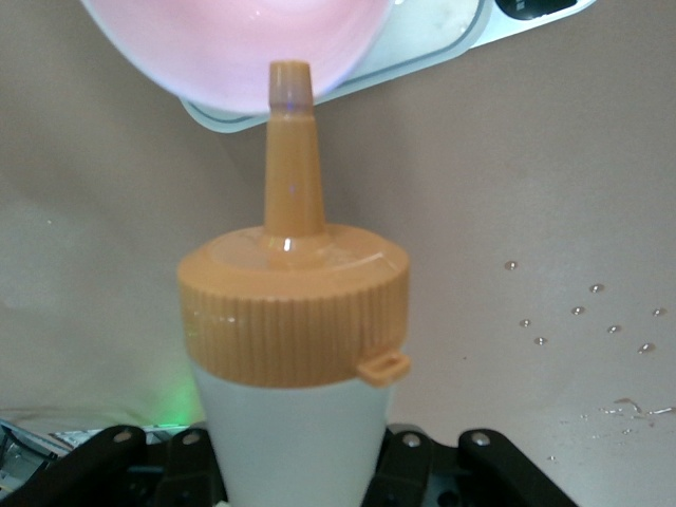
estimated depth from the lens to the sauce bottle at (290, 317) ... 0.067 m.
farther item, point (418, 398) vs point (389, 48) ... Point (418, 398).
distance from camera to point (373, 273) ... 0.268 m.
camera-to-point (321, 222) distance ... 0.248 m.
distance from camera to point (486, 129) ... 0.231 m.
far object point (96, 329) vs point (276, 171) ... Point (96, 329).
